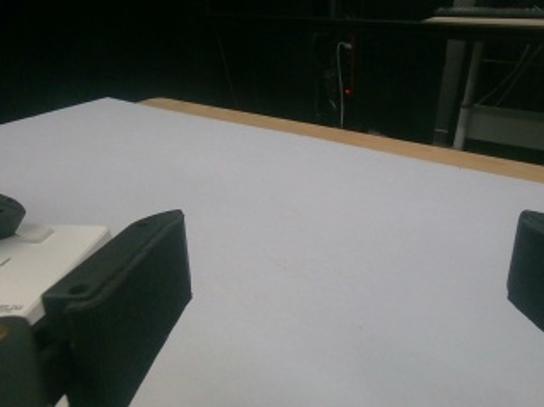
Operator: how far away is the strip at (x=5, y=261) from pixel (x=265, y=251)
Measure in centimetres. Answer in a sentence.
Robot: A straight line from pixel (x=265, y=251) to the strip at (x=5, y=261) would be 16.1 cm long.
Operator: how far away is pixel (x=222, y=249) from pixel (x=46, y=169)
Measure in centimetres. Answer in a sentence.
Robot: A straight line from pixel (x=46, y=169) to pixel (x=222, y=249) would be 26.0 cm long.
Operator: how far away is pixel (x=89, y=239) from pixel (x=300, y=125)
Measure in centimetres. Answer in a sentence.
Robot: A straight line from pixel (x=300, y=125) to pixel (x=89, y=239) would be 37.6 cm long.
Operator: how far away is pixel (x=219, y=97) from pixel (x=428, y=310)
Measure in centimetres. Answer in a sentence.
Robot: A straight line from pixel (x=428, y=310) to pixel (x=219, y=97) would be 160.6 cm long.
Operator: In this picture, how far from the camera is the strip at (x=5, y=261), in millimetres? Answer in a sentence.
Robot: Relative to the camera, the strip at (x=5, y=261) sits at a depth of 241 mm.
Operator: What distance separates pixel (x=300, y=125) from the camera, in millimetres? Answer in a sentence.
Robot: The distance between the lens and pixel (x=300, y=125) is 564 mm.
